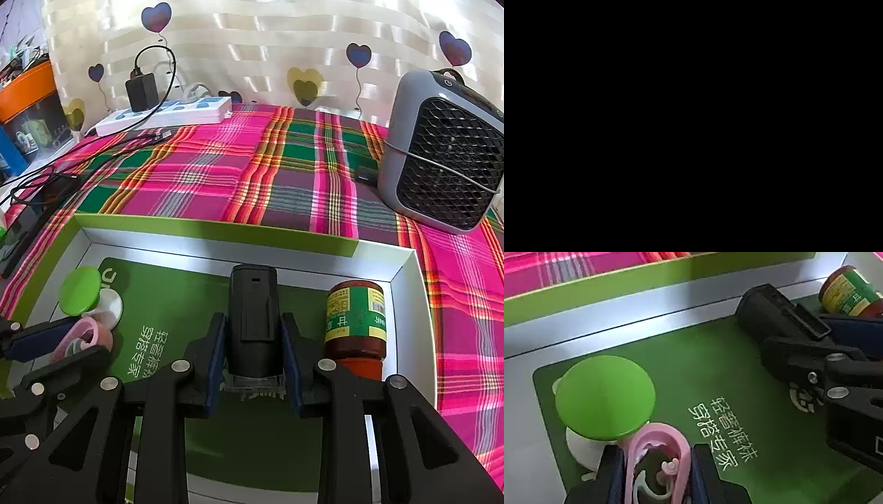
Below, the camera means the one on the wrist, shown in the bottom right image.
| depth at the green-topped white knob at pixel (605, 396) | 0.12 m |
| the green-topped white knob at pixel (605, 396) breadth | 0.03 m |
